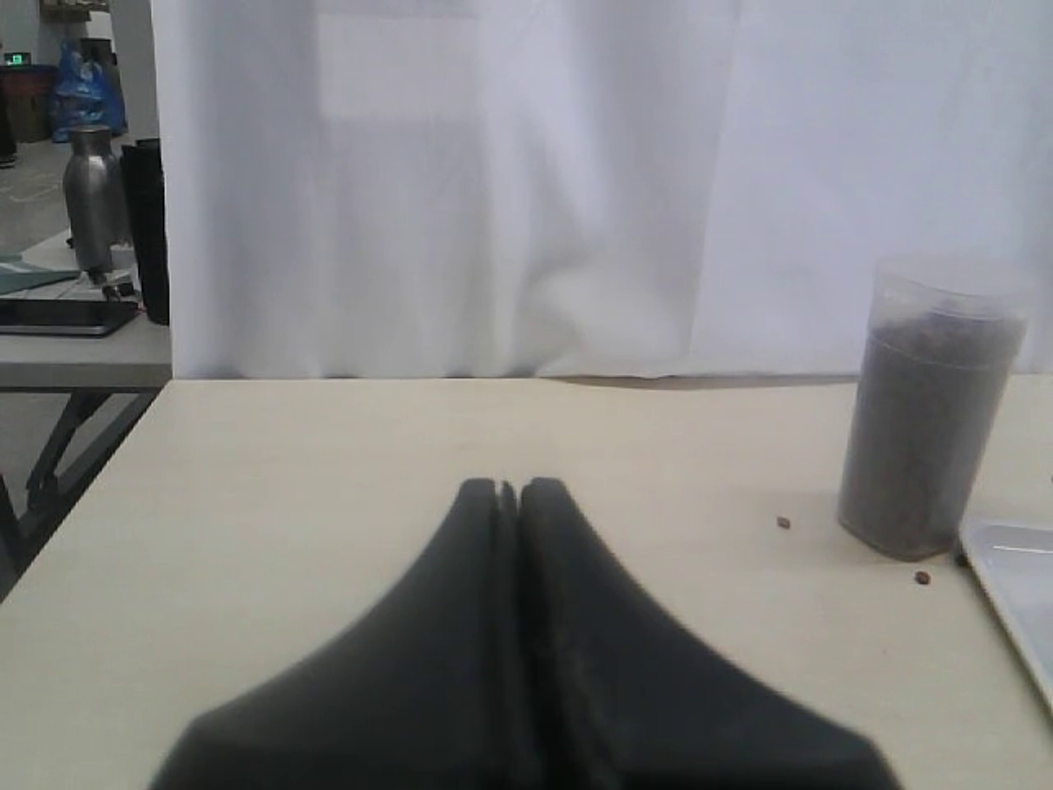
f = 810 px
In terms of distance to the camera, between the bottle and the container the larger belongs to the bottle.
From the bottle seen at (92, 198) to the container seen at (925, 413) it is 99 cm.
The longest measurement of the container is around 19 cm.
